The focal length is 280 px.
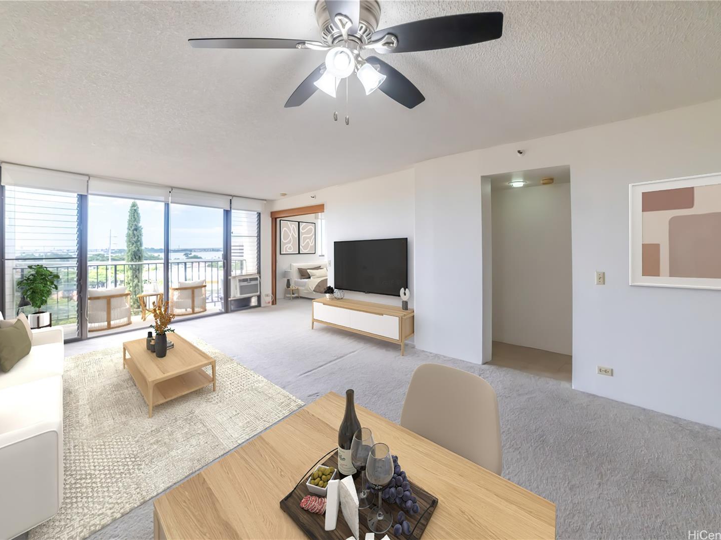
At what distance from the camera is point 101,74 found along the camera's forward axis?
1740mm

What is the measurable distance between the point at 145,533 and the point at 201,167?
12.3 feet

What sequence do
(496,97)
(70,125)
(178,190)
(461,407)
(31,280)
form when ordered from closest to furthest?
(461,407) < (496,97) < (70,125) < (31,280) < (178,190)

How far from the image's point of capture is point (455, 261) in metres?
3.37

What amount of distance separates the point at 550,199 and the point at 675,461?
2.78 meters

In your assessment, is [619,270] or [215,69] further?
[619,270]

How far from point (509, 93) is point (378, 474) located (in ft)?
7.91

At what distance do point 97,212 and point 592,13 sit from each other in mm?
6045

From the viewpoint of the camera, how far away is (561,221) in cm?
348

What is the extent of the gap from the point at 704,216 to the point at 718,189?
0.66 feet

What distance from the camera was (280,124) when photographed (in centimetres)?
247

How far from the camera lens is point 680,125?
7.22 feet

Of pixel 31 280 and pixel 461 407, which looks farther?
pixel 31 280

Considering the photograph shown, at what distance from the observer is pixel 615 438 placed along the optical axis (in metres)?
2.01

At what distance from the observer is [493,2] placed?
1274 mm

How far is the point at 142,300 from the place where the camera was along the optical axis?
15.8ft

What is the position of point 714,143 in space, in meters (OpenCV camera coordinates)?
(2.62, -0.94, 2.09)

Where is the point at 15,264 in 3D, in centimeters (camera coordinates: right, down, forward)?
(-454, -7, 368)

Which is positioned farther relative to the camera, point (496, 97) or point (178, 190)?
point (178, 190)

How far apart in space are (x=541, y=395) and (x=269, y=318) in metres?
4.49

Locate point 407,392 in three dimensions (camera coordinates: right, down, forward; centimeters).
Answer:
(21, 55, 125)

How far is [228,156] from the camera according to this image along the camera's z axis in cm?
331

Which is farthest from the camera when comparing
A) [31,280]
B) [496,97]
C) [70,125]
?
[31,280]
